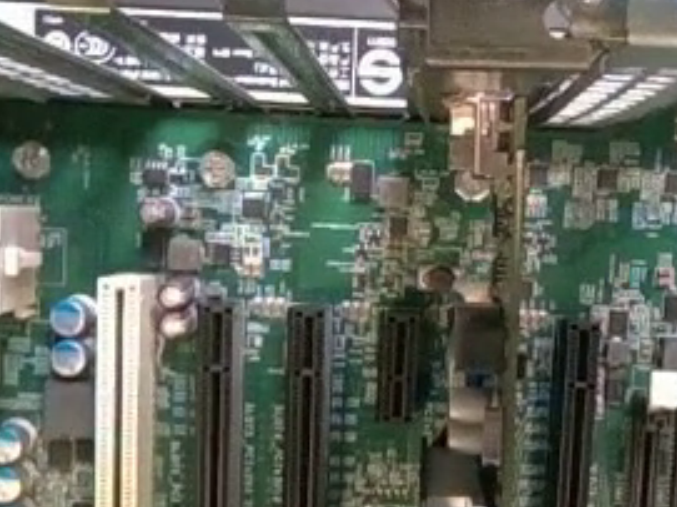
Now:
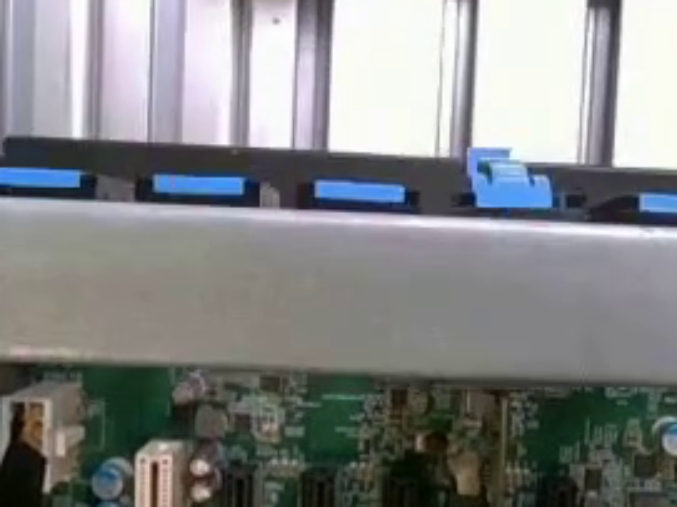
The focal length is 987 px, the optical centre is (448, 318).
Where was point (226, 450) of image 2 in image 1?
[203, 286]
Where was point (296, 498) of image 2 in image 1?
[282, 341]
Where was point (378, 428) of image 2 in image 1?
[375, 262]
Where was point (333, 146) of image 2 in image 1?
out of view
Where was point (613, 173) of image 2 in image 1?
out of view
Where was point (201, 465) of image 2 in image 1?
[172, 295]
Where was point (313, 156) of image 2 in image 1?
out of view
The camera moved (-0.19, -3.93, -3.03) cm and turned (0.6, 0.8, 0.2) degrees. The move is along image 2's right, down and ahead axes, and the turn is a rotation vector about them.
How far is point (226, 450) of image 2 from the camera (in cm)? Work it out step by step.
In image 1: (203, 286)
Lens distortion: small
Without the rotation = (203, 286) rotated by (-0.6, -0.8, -0.2) degrees = (188, 297)
Shift in y = 297 − 450 = -153 px
Pixels from centre = 297 − 318 = -21 px
Depth = (focal length × move down − pixels from centre × move ahead) / shift = (987 × (-3.93) − (-21) × (-3.03)) / (-153) = (-3878.91 − 63.63) / (-153) = -3942.54 / (-153) = 25.8 cm
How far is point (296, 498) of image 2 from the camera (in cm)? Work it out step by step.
In image 1: (282, 341)
Lens distortion: small
Without the rotation = (282, 341) rotated by (-0.6, -0.8, -0.2) degrees = (268, 352)
Shift in y = 352 − 498 = -146 px
Pixels from centre = 352 − 318 = 34 px
Depth = (focal length × move down − pixels from centre × move ahead) / shift = (987 × (-3.93) − 34 × (-3.03)) / (-146) = (-3878.91 − (-103.02)) / (-146) = -3775.89 / (-146) = 25.9 cm
